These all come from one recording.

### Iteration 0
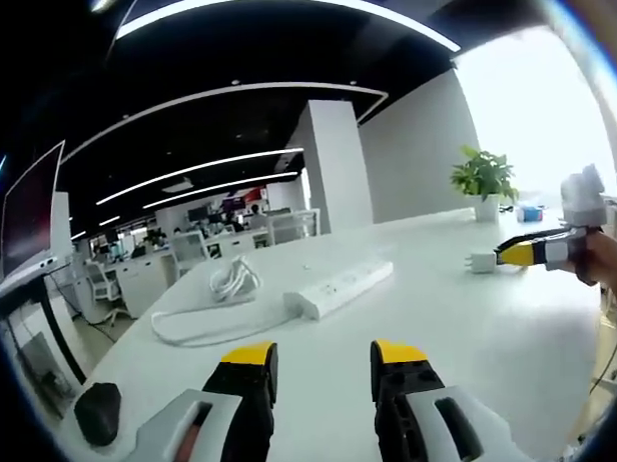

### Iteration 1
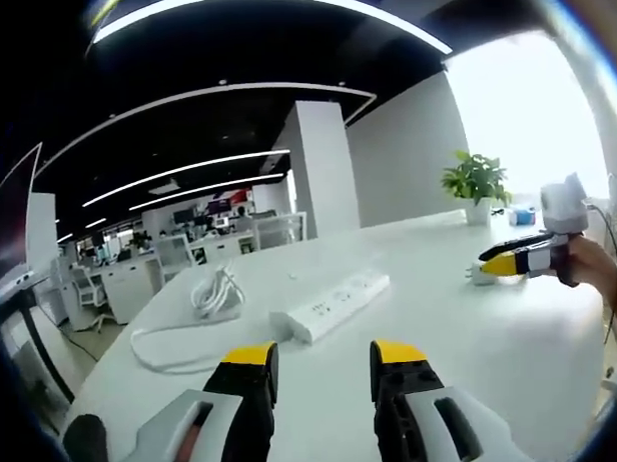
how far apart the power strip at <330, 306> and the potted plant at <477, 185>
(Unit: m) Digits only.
0.885
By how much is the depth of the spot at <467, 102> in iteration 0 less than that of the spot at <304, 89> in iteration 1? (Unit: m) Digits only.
1.262
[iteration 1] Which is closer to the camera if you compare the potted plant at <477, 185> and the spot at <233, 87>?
potted plant at <477, 185>
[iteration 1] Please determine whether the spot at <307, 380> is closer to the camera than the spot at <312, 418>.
no
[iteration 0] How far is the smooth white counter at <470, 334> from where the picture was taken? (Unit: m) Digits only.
0.155
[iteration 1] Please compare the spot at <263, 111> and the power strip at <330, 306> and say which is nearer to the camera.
power strip at <330, 306>
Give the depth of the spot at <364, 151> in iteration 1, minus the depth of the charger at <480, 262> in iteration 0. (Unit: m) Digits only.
3.208
